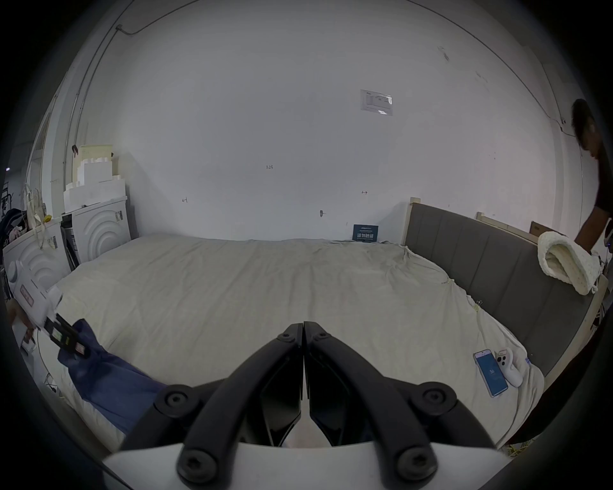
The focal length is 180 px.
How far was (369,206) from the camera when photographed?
114.5 centimetres

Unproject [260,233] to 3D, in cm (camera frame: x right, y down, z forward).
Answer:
(-31.4, -8.0, 119.4)

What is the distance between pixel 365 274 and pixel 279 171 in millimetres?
792

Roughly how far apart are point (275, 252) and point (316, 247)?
23.8 cm

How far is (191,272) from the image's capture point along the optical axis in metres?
0.672

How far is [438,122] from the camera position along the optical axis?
911mm

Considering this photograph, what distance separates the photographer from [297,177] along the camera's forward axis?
1.079 metres

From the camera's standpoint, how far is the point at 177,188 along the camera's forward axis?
1.069m

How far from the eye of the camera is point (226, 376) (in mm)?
293

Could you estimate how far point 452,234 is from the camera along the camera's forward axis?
2.131 feet

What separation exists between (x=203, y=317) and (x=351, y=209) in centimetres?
102.5

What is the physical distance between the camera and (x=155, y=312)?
0.416 m

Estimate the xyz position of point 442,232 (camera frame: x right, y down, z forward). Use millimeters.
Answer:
(659, -62, 723)

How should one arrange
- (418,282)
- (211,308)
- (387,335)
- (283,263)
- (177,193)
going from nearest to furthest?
(387,335), (211,308), (418,282), (283,263), (177,193)

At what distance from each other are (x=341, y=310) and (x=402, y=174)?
1.026m

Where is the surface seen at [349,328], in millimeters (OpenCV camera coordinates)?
(117, 226, 455)

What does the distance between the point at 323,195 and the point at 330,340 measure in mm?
1104

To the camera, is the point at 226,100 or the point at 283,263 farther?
the point at 226,100

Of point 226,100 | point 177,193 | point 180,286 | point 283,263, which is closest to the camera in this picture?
point 180,286

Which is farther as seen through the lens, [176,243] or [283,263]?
[176,243]

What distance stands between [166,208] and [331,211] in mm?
1250

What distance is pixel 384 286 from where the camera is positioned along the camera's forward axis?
2.092ft
